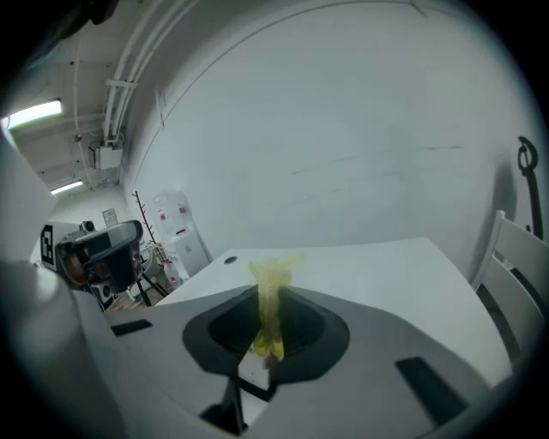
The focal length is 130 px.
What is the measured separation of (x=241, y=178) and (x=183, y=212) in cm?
85.0

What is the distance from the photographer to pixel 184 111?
0.85 m

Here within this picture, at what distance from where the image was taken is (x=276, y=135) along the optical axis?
0.65 metres

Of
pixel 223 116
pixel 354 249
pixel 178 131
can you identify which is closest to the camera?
pixel 354 249

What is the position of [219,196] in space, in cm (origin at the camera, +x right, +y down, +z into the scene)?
(-42.2, -18.6, 97.5)

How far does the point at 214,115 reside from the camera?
751 mm

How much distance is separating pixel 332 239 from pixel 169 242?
143.0cm

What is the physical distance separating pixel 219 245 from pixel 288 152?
1.00 metres

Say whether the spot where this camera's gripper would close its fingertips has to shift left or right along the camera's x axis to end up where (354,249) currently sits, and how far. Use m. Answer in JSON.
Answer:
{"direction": "right", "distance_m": 0.288}

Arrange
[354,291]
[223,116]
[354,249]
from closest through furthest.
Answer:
[354,291], [354,249], [223,116]

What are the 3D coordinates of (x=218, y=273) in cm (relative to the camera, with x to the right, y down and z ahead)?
(-22.5, 21.9, 49.3)

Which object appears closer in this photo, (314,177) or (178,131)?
(314,177)

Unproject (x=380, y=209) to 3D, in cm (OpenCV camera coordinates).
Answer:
(54.5, -5.4, 54.3)

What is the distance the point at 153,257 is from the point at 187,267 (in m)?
0.66

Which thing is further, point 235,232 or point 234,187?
point 235,232

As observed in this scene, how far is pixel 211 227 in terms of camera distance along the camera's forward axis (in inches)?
44.96

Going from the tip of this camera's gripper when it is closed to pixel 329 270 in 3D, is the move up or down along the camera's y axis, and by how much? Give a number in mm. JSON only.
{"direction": "down", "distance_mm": 92}

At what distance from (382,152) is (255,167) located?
27.36 inches

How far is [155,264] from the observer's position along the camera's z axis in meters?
1.28

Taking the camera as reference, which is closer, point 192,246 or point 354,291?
point 354,291

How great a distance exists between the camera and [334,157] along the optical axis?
1.862 ft

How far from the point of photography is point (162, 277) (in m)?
1.91

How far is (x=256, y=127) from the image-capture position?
0.67 m

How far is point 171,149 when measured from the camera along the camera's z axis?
3.566 feet

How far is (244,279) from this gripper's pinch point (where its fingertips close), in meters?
0.36

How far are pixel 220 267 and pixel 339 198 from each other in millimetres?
663

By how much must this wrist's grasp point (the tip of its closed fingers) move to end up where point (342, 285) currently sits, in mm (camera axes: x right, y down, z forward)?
(180, 107, 171)
